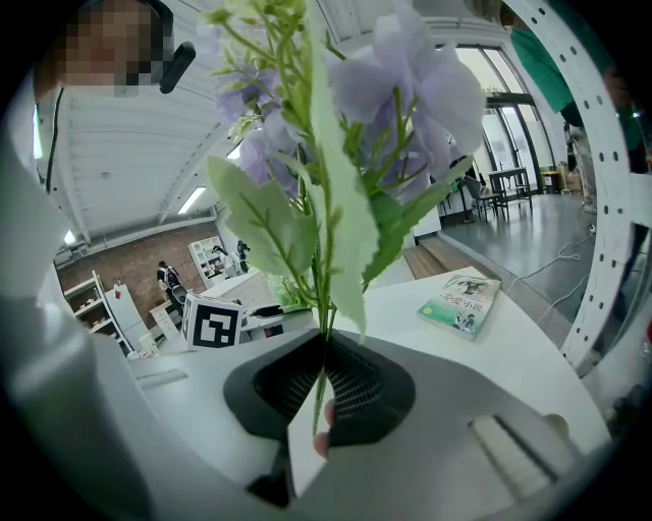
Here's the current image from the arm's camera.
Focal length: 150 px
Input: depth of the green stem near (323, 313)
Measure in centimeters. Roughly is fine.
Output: around 10 cm
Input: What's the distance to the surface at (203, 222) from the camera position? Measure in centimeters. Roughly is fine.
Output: around 390 cm
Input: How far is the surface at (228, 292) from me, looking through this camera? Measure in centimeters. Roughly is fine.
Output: around 126 cm
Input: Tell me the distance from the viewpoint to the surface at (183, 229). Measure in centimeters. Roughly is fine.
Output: around 341 cm
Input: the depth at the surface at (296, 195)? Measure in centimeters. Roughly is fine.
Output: around 10 cm
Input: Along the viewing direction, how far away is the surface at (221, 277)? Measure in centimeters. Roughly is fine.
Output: around 397 cm
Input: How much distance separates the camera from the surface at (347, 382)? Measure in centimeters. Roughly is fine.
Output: around 8 cm
